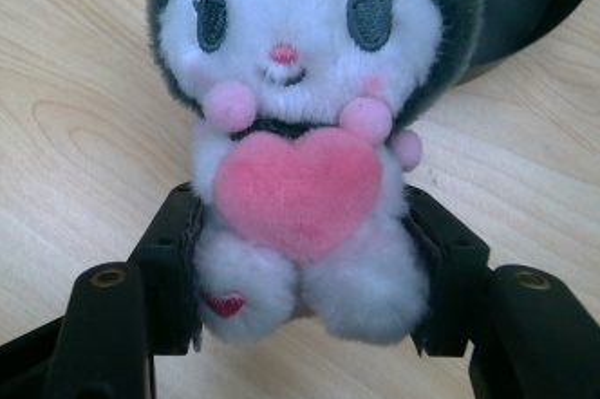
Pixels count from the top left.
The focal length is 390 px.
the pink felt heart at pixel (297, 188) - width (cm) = 2
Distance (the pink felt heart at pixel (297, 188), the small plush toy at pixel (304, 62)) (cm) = 2
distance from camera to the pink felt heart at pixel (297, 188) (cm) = 6
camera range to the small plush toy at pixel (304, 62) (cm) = 6
